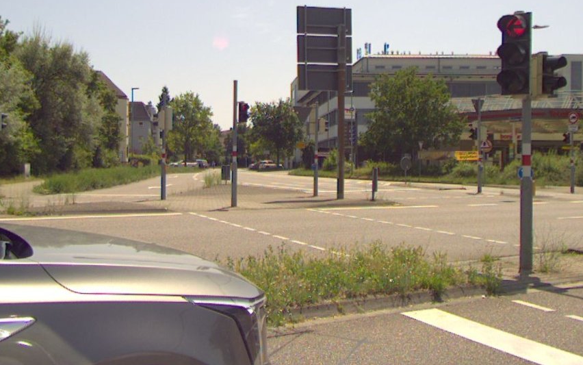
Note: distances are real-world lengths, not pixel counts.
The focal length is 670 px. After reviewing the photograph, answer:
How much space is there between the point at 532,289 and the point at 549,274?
43.3 inches

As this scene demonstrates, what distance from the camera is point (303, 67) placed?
2468 cm

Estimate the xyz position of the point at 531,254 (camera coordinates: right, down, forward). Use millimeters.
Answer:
(3396, 982, 10419)

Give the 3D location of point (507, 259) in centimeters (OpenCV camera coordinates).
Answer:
(307, 106, 1043)

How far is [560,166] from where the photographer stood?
53004 millimetres

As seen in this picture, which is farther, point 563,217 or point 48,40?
point 48,40

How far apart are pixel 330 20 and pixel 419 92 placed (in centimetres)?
3500

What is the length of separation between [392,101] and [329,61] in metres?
34.8

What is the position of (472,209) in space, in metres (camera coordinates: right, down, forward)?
(4.74, 0.68, 19.03)

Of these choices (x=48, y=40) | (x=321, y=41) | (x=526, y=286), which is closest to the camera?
(x=526, y=286)

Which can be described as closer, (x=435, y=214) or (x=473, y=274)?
(x=473, y=274)

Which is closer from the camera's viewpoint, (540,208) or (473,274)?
(473,274)

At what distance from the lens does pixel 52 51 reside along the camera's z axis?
4176 cm

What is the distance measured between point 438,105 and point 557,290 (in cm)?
5061

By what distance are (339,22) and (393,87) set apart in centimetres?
3660

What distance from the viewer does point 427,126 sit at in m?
61.1

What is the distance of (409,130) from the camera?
56.8 meters

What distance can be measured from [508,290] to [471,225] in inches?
280

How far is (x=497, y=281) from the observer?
28.3ft

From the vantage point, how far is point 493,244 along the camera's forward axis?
11.9 meters

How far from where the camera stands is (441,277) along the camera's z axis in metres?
8.09

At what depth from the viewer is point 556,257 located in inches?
423

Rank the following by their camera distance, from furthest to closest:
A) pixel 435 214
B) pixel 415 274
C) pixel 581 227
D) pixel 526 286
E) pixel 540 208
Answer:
pixel 540 208 → pixel 435 214 → pixel 581 227 → pixel 526 286 → pixel 415 274
